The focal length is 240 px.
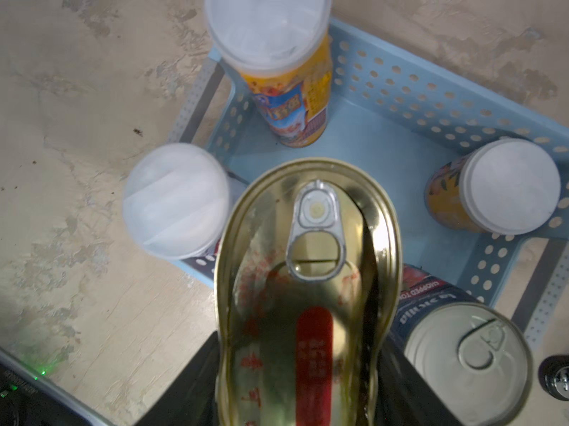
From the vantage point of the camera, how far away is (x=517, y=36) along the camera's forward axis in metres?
0.24

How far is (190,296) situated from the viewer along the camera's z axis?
278mm

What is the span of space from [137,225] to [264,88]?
109mm

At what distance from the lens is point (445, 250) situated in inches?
9.49

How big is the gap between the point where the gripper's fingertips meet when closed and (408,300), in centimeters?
11.2

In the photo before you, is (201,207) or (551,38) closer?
(201,207)

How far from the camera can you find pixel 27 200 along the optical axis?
31.0cm

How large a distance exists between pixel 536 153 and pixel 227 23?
22.2 cm

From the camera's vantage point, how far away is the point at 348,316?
84 millimetres

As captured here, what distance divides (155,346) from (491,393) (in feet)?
1.01

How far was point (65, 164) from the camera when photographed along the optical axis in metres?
0.31

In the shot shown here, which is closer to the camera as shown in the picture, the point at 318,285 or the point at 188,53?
the point at 318,285

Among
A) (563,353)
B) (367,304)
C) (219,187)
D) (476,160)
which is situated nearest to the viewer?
(367,304)

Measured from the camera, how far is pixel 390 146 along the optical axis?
9.88 inches

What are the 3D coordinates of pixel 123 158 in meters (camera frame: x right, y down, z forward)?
(-0.190, -0.061, 0.297)

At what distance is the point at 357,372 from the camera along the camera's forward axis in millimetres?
83

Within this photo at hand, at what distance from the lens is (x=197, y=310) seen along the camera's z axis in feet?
0.91

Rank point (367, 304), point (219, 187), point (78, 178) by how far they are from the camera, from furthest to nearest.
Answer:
point (78, 178) > point (219, 187) > point (367, 304)

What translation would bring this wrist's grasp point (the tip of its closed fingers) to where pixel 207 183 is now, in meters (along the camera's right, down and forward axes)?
(-0.052, -0.067, 0.051)

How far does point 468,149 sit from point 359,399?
0.24 m

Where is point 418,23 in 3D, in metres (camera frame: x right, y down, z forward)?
(0.148, -0.193, 0.251)

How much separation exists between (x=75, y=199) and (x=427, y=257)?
0.41m

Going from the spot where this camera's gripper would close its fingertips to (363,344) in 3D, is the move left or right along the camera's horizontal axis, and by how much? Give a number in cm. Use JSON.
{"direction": "right", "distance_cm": 2.1}

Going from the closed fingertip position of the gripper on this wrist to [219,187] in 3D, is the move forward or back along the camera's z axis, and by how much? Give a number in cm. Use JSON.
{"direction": "forward", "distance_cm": 5.1}

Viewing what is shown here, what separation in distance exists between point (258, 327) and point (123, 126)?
311 mm

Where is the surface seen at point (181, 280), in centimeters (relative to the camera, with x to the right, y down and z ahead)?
(-11.5, 7.2, 28.0)
